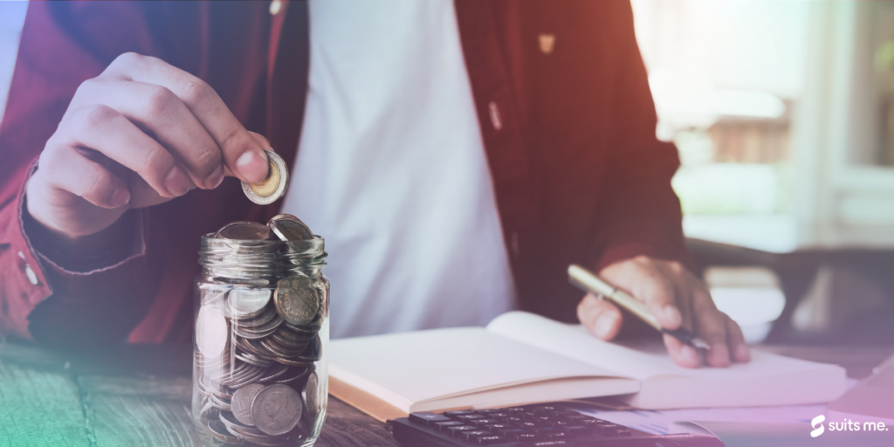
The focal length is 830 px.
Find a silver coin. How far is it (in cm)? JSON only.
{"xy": [244, 231], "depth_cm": 40.4}
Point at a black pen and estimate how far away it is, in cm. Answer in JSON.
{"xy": [627, 303], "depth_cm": 60.1}
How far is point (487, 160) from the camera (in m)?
0.825
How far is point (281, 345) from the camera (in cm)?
38.9
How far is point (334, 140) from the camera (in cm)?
77.2
